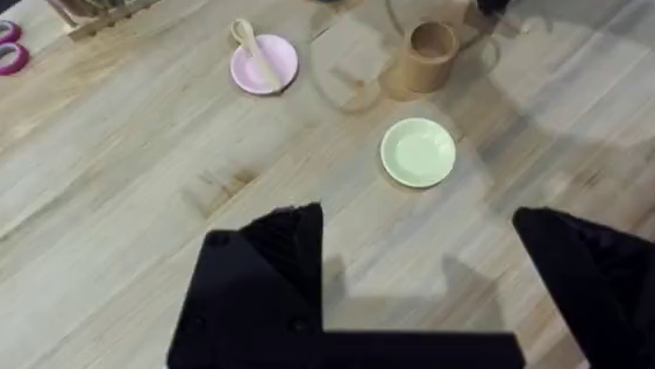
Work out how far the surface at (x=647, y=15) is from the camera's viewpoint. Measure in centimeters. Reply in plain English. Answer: From where the picture was taken, the surface at (x=647, y=15) is about 50.5 centimeters away.
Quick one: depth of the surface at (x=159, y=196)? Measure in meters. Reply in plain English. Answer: The depth of the surface at (x=159, y=196) is 0.464 meters.
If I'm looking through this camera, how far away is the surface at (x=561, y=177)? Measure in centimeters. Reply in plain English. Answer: From where the picture was taken, the surface at (x=561, y=177) is about 45.1 centimeters away.
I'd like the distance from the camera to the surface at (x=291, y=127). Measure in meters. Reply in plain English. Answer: The surface at (x=291, y=127) lies at roughly 0.482 meters from the camera.
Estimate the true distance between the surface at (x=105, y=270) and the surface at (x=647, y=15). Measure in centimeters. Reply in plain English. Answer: The surface at (x=105, y=270) and the surface at (x=647, y=15) sit about 67.9 centimeters from each other.
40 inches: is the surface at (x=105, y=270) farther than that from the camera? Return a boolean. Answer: False
